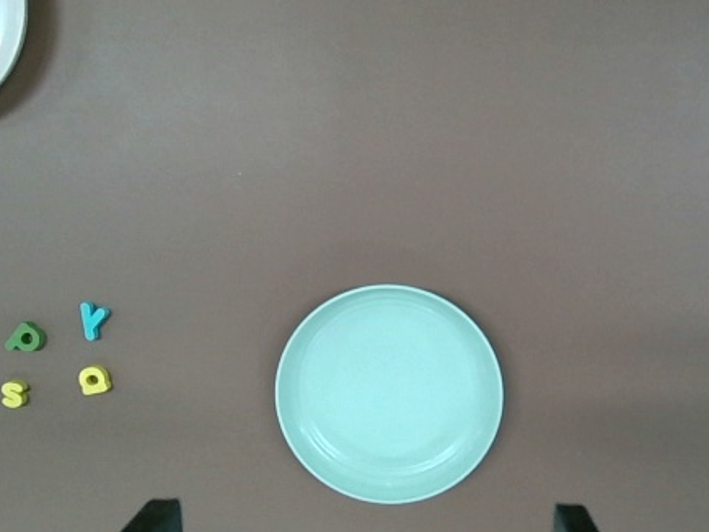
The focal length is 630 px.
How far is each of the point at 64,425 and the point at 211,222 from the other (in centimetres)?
24.4

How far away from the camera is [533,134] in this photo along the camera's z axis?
522 mm

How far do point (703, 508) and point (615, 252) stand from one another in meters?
0.252

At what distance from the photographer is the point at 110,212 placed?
583 mm

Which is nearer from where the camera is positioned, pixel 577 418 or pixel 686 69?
pixel 686 69

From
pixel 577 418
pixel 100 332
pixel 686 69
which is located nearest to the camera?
pixel 686 69

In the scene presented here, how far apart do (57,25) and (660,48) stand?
1.666ft

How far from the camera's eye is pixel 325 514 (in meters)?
0.590

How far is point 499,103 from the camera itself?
523mm

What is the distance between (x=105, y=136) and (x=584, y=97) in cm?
41.2

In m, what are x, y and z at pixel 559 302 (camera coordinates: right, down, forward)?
(0.179, 0.032, 0.535)

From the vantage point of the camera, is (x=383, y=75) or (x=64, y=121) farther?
(x=64, y=121)

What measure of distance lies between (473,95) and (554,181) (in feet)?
0.328

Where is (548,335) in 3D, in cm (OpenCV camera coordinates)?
(17.1, 6.1, 53.9)

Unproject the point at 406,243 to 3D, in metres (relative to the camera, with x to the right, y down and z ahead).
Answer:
(0.046, -0.019, 0.548)

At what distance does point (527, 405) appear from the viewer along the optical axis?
550mm

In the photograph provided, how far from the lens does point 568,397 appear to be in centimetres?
54.3

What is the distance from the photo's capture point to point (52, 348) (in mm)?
608

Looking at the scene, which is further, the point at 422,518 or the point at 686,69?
the point at 422,518

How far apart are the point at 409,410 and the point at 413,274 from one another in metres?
0.122

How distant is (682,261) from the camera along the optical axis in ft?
1.692

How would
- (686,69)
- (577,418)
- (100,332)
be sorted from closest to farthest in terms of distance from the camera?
(686,69)
(577,418)
(100,332)

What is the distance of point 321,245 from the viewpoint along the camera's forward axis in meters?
0.559
